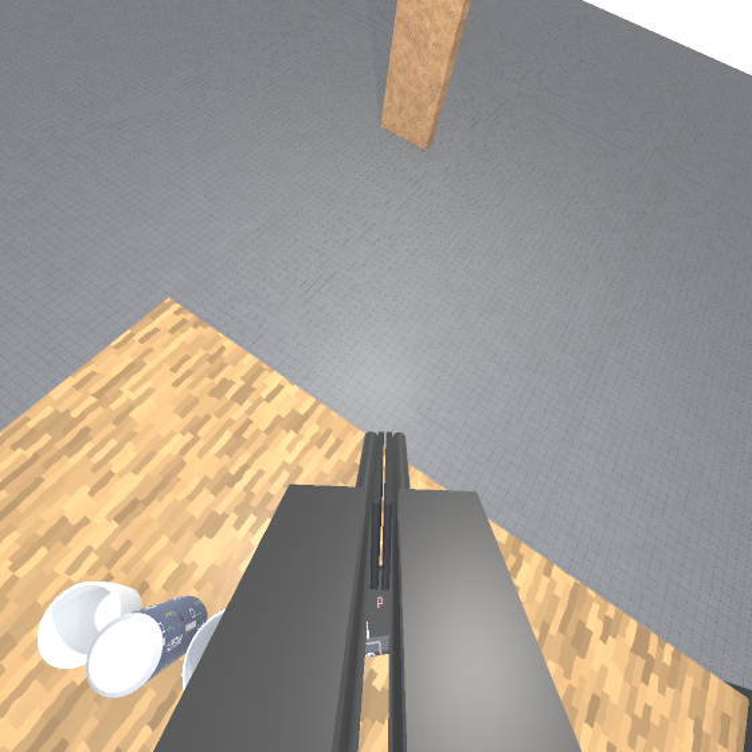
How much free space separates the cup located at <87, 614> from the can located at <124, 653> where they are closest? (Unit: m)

0.010

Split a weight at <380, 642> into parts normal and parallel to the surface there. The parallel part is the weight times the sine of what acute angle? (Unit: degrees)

0

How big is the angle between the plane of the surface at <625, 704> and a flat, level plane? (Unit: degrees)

0

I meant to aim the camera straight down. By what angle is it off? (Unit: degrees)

27

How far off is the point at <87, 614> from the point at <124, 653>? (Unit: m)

0.152

